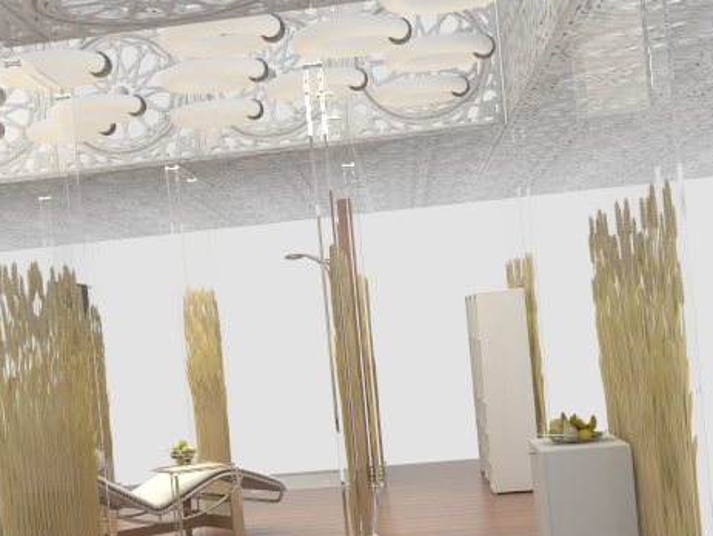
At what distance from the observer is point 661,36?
488 cm

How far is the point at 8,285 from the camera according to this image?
17.4 ft

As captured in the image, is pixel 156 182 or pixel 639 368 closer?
pixel 639 368

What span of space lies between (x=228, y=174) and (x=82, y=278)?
5.98 meters

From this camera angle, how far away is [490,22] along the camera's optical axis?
11253 millimetres

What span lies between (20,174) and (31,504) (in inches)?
54.6

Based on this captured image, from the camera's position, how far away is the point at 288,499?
35.0 feet

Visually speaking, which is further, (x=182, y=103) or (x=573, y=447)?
(x=182, y=103)

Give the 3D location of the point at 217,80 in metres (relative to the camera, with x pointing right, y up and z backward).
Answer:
(-0.95, 1.28, -9.37)

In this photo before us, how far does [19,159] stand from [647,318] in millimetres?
2600

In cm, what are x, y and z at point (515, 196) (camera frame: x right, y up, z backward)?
(114, 52, -1025)

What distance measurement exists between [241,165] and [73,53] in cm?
404

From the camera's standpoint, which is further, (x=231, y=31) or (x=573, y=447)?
(x=231, y=31)

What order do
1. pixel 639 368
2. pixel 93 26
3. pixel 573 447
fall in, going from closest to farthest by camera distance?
pixel 639 368, pixel 573 447, pixel 93 26

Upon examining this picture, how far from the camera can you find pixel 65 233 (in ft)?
20.8

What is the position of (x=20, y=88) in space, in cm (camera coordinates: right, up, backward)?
(-144, 77, -580)

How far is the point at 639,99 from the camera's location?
196 inches

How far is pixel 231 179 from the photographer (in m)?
12.9

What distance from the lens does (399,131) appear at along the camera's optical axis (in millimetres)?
11247

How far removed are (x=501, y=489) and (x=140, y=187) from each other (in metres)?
4.73

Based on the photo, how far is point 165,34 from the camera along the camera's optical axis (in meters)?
7.73

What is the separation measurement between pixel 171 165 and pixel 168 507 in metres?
3.58

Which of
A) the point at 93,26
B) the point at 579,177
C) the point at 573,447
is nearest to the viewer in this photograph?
the point at 573,447
